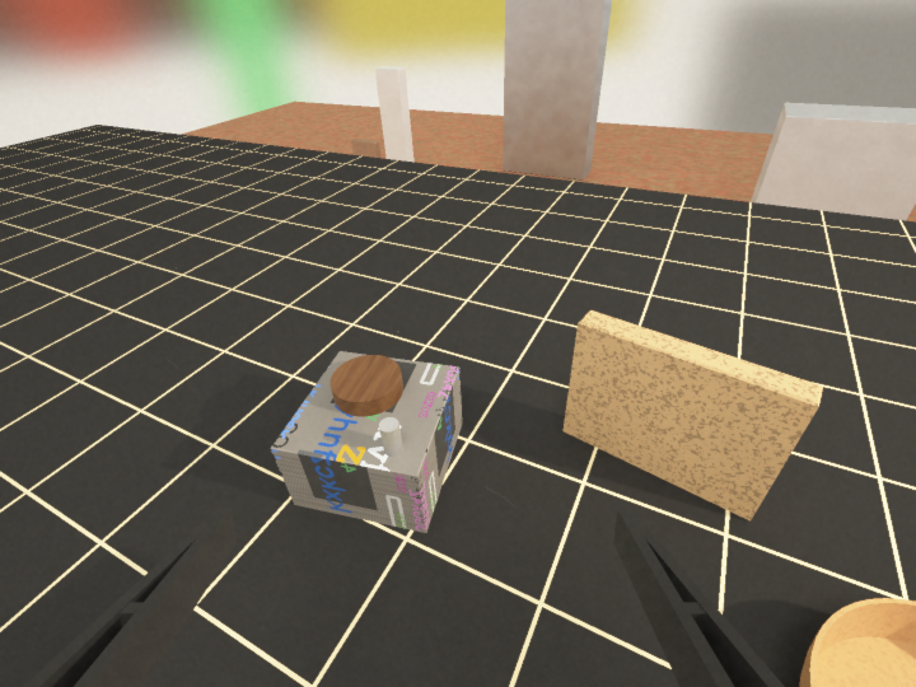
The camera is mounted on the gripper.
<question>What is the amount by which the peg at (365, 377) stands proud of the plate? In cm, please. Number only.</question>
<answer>0.8</answer>
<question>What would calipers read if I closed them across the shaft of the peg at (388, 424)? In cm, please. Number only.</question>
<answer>0.7</answer>
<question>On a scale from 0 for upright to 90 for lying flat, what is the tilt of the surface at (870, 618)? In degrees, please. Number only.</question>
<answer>10</answer>
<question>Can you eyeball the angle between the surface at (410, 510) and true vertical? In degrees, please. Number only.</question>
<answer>0</answer>
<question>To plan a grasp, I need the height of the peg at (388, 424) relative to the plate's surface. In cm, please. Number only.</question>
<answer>1.4</answer>
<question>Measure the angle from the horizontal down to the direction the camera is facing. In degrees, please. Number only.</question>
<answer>38</answer>
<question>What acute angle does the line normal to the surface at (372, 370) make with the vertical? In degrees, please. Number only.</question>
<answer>0</answer>
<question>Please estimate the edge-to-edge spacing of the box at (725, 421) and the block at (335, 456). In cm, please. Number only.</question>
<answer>5.0</answer>
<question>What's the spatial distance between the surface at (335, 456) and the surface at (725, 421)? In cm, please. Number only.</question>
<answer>14.6</answer>
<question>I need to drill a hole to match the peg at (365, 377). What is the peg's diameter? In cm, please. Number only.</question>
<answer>3.0</answer>
